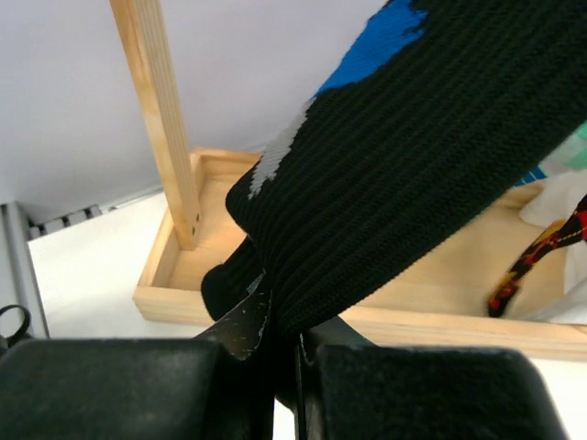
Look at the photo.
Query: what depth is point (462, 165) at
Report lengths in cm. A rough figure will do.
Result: 7 cm
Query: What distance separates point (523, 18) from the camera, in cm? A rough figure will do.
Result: 7 cm
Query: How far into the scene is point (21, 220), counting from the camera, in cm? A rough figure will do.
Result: 47 cm
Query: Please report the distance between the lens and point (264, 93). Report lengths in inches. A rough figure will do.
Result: 23 in
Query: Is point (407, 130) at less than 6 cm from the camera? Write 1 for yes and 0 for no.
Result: 0
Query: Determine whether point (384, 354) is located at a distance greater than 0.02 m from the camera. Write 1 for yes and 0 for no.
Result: 1
